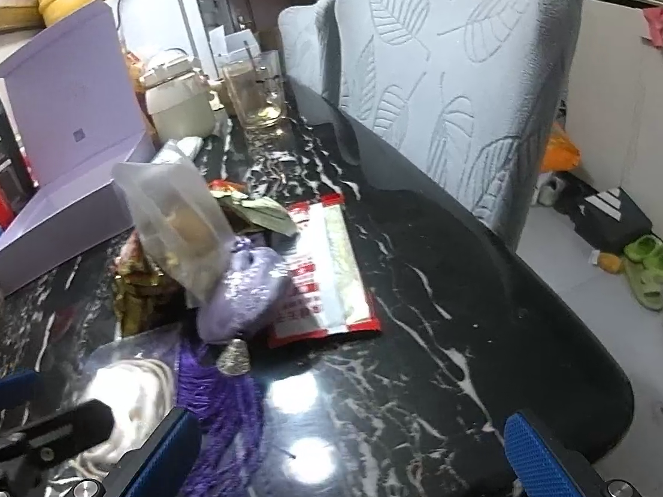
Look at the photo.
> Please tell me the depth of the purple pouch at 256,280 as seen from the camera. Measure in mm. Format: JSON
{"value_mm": 175}
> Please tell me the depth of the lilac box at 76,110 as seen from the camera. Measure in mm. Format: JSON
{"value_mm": 385}
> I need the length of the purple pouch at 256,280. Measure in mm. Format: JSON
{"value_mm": 55}
